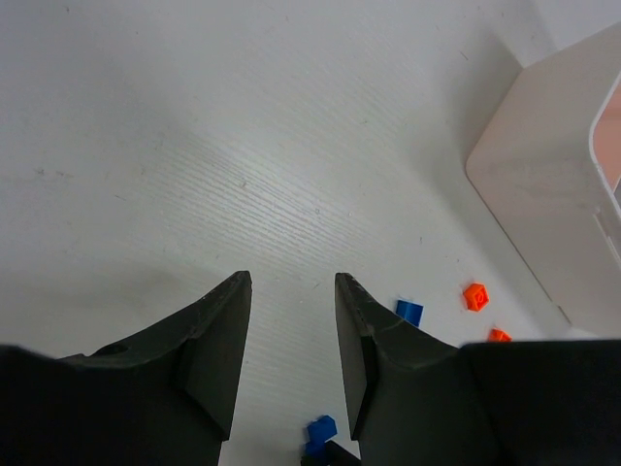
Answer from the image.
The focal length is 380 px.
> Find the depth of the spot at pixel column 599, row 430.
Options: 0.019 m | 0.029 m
0.029 m
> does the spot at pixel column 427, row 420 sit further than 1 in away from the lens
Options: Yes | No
Yes
